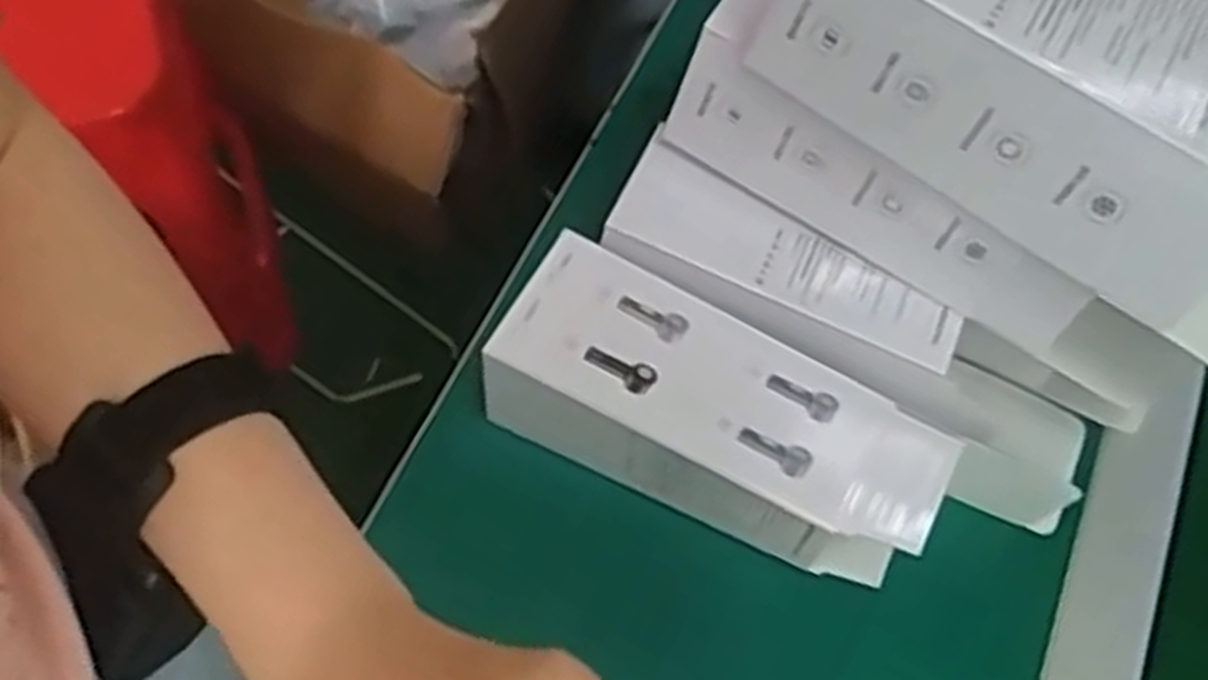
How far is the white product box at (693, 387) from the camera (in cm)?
51.4
